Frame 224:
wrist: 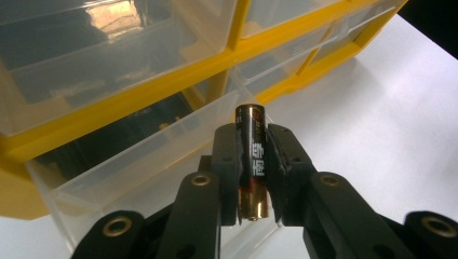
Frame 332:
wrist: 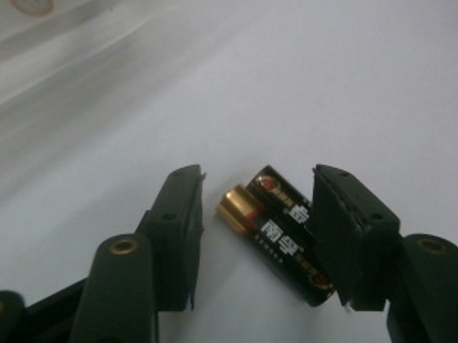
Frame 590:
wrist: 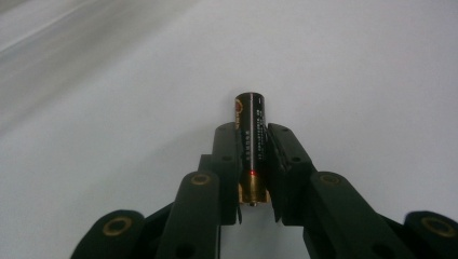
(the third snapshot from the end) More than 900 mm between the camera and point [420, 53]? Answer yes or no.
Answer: No.
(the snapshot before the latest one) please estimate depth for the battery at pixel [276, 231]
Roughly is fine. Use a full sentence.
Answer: Looking through the camera, the battery at pixel [276, 231] is about 117 mm away.
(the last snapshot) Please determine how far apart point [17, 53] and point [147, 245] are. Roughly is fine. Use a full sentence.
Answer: distance from point [17, 53] to point [147, 245] is roughly 116 mm
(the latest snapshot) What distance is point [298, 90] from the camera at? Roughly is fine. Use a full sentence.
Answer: Point [298, 90] sits 130 mm from the camera.
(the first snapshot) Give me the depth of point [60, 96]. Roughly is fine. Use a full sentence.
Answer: Point [60, 96] lies at roughly 96 mm from the camera.
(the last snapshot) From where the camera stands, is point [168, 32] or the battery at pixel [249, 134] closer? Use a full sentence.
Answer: Of point [168, 32] and the battery at pixel [249, 134], the lower depth value goes to the battery at pixel [249, 134].
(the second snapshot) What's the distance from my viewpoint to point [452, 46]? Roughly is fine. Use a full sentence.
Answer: Point [452, 46] sits 205 mm from the camera.
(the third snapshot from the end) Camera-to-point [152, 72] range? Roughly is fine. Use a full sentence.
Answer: The camera sees point [152, 72] at a depth of 118 mm.
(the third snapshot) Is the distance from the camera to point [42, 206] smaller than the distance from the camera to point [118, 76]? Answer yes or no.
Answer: Yes.
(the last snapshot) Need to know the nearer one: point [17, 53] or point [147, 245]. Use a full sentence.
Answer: Checking point [17, 53] against point [147, 245], the one with less depth is point [147, 245].
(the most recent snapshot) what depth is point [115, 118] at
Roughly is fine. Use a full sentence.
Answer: From the lens, point [115, 118] is about 111 mm away.
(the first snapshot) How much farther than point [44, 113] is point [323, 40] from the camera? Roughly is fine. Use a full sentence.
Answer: Compared with point [44, 113], point [323, 40] is farther from the lens by 104 mm.
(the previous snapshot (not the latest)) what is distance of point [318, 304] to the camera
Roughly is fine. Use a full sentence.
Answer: The picture puts point [318, 304] at a depth of 113 mm.
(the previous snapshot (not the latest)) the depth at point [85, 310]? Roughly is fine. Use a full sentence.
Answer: The distance from the camera to point [85, 310] is 52 mm.
